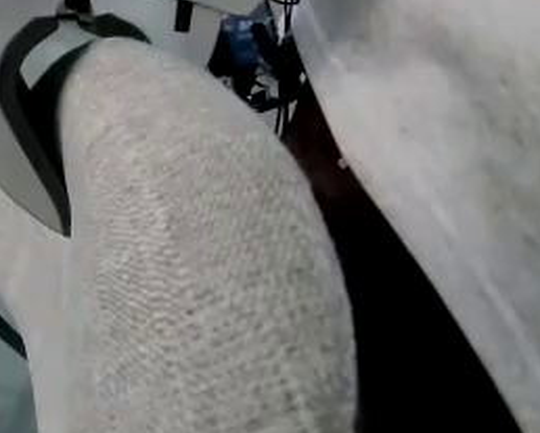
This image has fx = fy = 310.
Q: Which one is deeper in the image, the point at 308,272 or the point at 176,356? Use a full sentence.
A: Measured from the camera, the farther of the point at 176,356 and the point at 308,272 is the point at 308,272.
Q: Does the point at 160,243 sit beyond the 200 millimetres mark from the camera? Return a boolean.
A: False
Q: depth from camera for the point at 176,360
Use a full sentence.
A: The range from the camera to the point at 176,360 is 113 millimetres.
